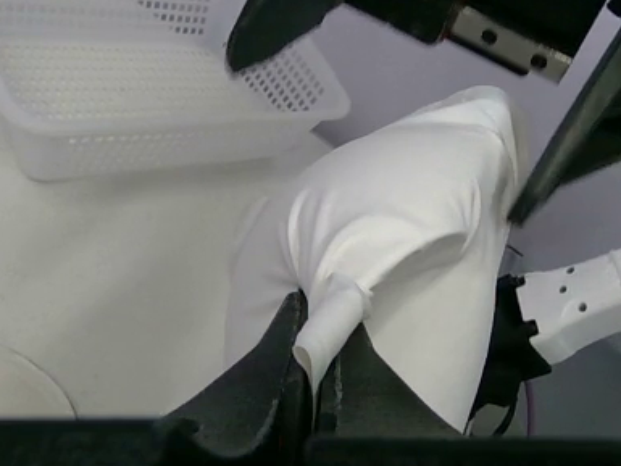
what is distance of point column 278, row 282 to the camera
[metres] about 0.155 m
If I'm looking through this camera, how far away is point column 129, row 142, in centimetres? about 54.9 cm
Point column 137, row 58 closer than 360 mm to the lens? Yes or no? no
